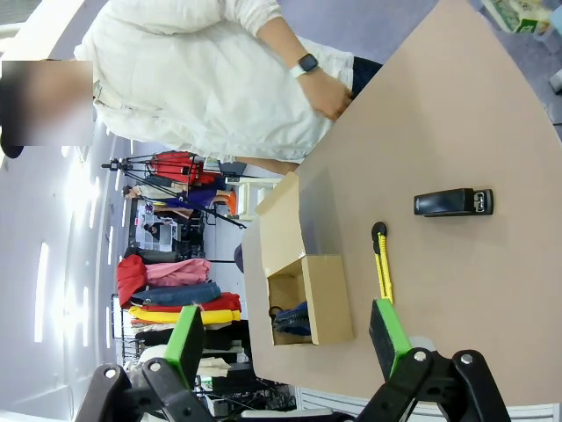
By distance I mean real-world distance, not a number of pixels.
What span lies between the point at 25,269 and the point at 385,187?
342.0cm

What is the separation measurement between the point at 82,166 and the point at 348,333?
5421mm

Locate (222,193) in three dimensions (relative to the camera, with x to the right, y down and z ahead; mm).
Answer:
(-890, -356, 4779)

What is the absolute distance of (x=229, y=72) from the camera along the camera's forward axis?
0.67 m

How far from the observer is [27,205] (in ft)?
8.36

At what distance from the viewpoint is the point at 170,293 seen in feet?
6.86

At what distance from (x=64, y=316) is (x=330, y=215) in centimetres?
446.6

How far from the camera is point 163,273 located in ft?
7.27

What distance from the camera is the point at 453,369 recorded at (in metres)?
0.09

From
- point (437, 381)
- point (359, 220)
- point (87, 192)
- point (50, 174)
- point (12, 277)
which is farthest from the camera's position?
point (87, 192)

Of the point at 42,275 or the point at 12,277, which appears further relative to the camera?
the point at 42,275

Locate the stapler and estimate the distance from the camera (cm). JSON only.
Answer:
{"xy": [453, 202], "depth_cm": 34.9}

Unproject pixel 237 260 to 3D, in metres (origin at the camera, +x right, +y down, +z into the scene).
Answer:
(-0.257, 0.255, 1.855)

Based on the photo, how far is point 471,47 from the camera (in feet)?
1.15

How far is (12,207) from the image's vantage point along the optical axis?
221.1 cm

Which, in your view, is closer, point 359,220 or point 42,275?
point 359,220

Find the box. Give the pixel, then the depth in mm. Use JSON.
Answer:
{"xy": [327, 299], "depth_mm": 615}

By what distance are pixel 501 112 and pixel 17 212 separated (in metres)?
3.44

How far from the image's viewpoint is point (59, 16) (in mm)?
2499
